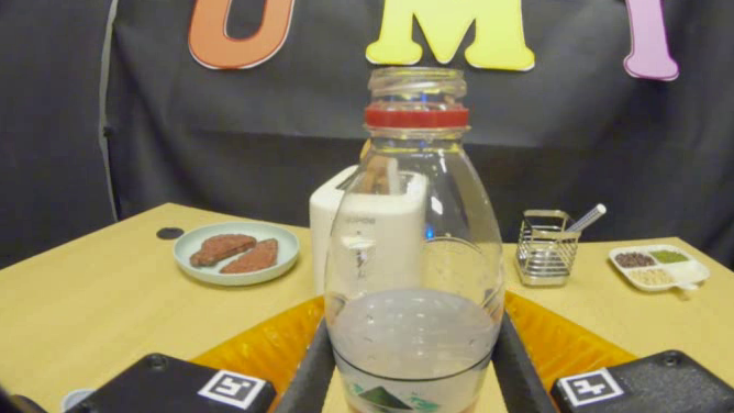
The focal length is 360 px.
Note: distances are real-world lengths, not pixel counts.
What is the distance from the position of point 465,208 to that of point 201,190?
0.829 metres

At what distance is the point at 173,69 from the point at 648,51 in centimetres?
112.1

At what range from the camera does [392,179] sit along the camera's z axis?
9.8 cm

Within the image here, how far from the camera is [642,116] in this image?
1.901ft

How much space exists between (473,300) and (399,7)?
0.720m

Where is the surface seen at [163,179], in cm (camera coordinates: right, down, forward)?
(-52.8, -5.7, 82.4)

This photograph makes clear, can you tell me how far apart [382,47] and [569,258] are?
55.9 centimetres

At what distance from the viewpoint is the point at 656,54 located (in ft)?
1.730

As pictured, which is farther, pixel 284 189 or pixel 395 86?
pixel 284 189

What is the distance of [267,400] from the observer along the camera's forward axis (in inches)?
3.07

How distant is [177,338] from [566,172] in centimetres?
72.9

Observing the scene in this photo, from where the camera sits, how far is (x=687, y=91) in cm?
53.4

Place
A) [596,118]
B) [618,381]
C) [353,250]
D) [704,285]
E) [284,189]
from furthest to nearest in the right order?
[284,189] > [596,118] > [704,285] > [353,250] > [618,381]

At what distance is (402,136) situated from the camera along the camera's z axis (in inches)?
3.76

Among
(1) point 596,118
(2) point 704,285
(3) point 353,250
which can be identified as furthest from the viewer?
(1) point 596,118

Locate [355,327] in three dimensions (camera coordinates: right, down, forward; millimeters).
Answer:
(-4, 43, 105)

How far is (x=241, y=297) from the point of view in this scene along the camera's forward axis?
1.443ft

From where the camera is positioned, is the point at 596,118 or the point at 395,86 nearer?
the point at 395,86

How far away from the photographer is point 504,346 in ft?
0.360

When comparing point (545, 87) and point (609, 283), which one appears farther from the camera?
point (545, 87)

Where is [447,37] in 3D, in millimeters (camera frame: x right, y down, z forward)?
(154, -378, 622)

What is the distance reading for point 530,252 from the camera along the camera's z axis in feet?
1.539

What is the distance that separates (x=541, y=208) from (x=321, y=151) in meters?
0.469
